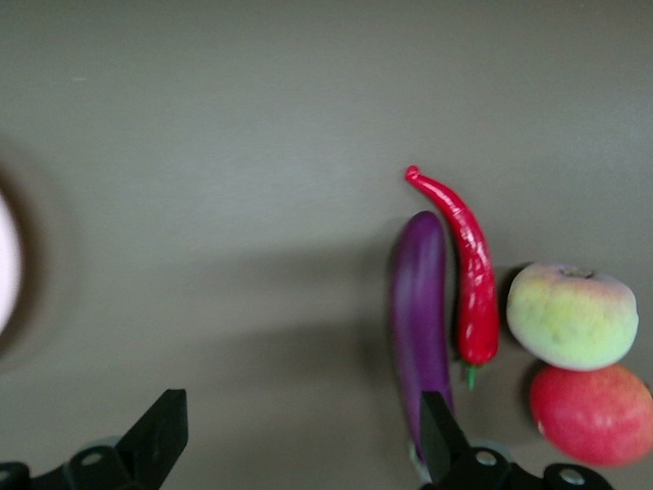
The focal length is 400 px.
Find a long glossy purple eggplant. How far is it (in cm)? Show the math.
Position in the image: (420, 255)
Edges: (393, 335), (446, 332)
Span in pixels = sqrt((446 - 393)^2 + (335 - 332)^2) = 53 px
Physical span ≈ 3.9 cm
Distance from the camera = focal length * physical span / span in pixels = 400 * 3.9 / 53 = 29.4 cm
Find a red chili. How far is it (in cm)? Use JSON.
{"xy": [480, 322], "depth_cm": 29.6}
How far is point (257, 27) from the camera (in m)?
0.294
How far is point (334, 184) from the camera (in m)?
0.307
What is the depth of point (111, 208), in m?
0.299
